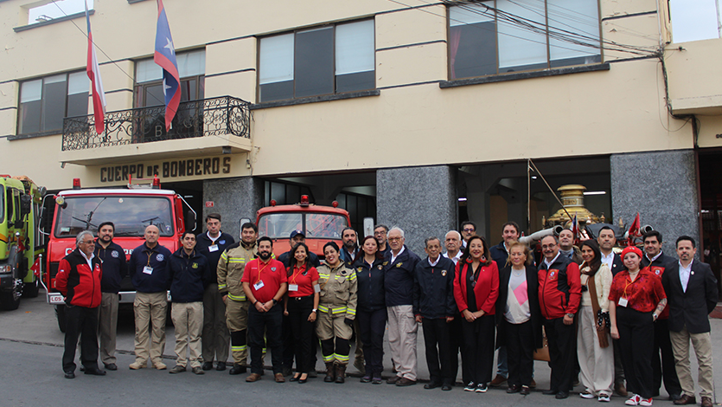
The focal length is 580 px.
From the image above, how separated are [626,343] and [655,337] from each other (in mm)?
403

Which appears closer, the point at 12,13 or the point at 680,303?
the point at 680,303

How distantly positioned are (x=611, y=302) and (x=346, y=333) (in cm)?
300

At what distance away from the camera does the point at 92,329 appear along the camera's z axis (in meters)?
7.37

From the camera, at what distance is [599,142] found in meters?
11.4

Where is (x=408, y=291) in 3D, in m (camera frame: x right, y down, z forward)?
(0.58, 1.06, 7.02)

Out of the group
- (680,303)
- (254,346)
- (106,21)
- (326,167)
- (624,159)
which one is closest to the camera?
(680,303)

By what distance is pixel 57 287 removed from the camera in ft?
23.2

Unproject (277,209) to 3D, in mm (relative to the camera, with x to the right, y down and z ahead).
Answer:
(-1435, 96, 9874)

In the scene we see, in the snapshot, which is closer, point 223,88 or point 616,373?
point 616,373

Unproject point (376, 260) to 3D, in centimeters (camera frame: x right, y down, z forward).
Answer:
(20, 71, 726)

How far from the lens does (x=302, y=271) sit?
7118mm

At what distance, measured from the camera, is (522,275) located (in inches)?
257

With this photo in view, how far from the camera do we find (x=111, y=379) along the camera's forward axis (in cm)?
700

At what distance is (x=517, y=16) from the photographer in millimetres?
12390

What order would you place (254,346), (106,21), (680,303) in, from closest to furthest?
(680,303)
(254,346)
(106,21)

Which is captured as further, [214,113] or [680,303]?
[214,113]

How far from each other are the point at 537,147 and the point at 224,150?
24.1 feet

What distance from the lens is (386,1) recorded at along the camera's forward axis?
13383 millimetres

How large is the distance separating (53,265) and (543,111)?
9545 mm

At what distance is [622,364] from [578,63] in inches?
286

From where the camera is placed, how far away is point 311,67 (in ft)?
47.1

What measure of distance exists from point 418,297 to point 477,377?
3.69ft
